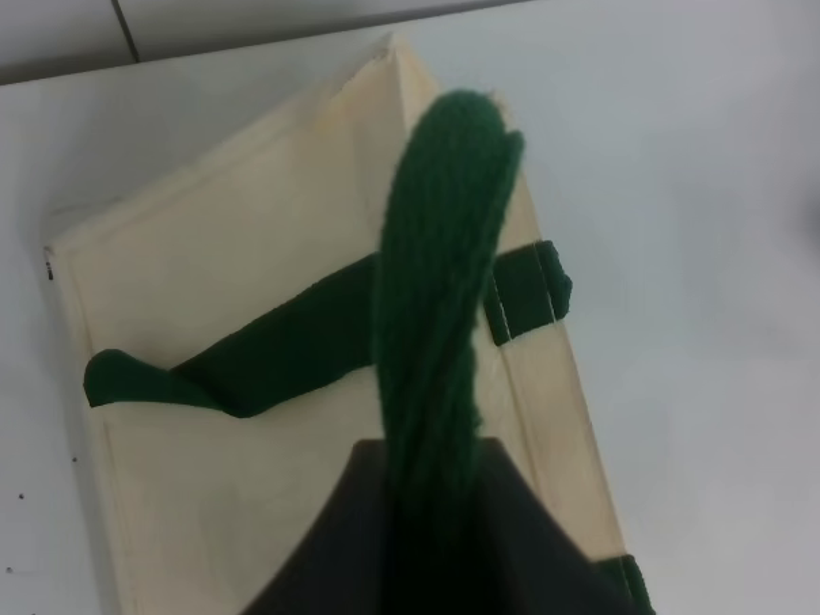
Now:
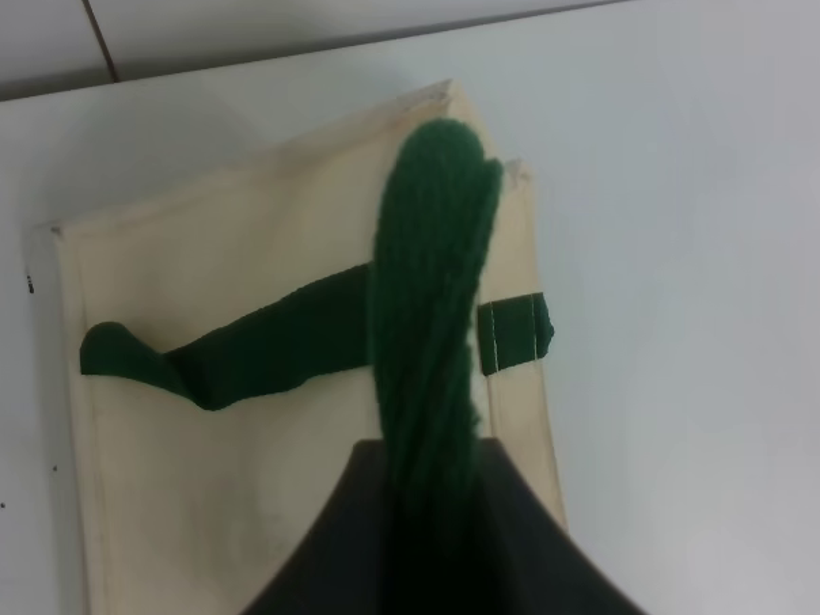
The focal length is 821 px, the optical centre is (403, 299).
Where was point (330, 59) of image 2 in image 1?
[357, 38]
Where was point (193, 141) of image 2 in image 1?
[215, 125]
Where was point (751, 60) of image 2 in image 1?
[798, 40]
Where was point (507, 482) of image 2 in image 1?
on the gripper
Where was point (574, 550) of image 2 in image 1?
on the gripper
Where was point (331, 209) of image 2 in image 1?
[358, 196]
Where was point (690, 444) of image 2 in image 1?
[728, 443]
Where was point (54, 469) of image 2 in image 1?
[74, 460]
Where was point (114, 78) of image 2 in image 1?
[135, 58]
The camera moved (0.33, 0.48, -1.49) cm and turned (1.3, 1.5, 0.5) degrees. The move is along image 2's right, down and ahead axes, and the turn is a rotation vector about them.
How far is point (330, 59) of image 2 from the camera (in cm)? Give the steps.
In image 1: (357, 38)
Lens distortion: small
Corrected for the turn = (357, 38) rotated by (-1.3, -1.5, -0.5) degrees = (334, 58)
Parallax in x = 334 - 330 = 4 px, too small to triangulate
Estimated depth ~ 47.0 cm
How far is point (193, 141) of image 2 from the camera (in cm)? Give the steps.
In image 1: (215, 125)
Lens distortion: small
Corrected for the turn = (215, 125) rotated by (-1.3, -1.5, -0.5) degrees = (192, 145)
Parallax in y = 145 - 141 = 4 px, too small to triangulate
Estimated depth ~ 44.9 cm
